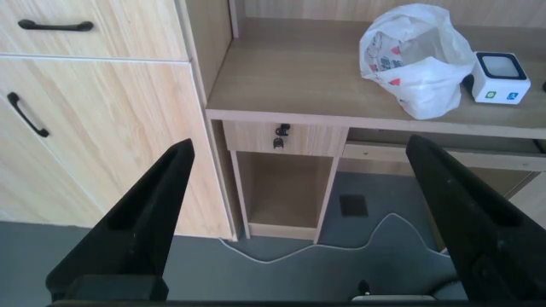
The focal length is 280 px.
In camera coordinates, the point at (31, 38) has a depth of 51.3 cm.
The point at (115, 15) has a depth from the camera of 47.4 cm.
The actual distance between the point at (90, 180) and the point at (31, 38) is close to 43.4 cm.
Seen from the camera, the point at (465, 257) lies at a depth of 8.9 cm.
Along the camera's viewing axis, the point at (169, 65) is 53.6 cm out.
The picture puts the point at (65, 136) at a depth of 69.7 cm.
The point at (90, 180) has a depth from the camera of 82.8 cm.
Looking through the camera, the point at (424, 161) is about 11.5 cm away.
